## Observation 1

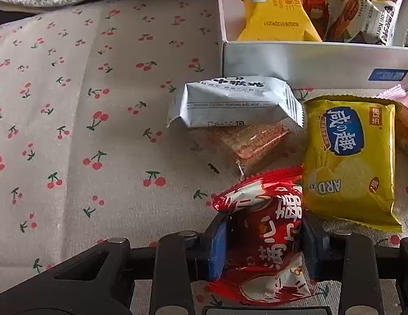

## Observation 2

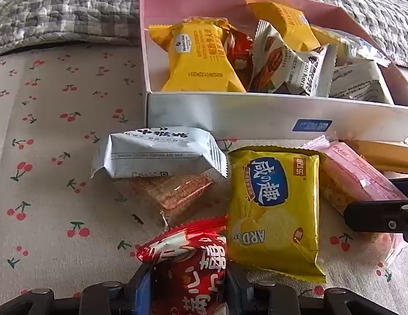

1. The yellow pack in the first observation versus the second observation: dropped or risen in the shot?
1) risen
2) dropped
1) risen
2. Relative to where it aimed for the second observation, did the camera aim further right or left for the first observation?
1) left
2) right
1) left
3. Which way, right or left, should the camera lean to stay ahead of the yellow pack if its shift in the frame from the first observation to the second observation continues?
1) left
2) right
1) left
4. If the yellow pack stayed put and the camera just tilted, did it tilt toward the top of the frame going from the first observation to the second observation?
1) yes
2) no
1) yes
